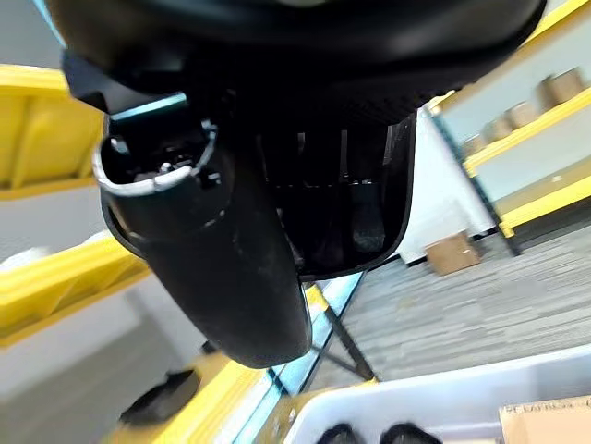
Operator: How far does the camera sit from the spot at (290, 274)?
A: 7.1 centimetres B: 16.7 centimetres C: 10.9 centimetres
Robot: A
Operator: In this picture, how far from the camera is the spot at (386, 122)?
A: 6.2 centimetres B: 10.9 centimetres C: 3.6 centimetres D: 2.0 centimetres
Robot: A
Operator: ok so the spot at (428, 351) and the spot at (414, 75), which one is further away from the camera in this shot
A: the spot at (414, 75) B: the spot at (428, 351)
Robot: B
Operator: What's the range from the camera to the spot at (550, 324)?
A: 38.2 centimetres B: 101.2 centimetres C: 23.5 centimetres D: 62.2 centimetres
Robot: B
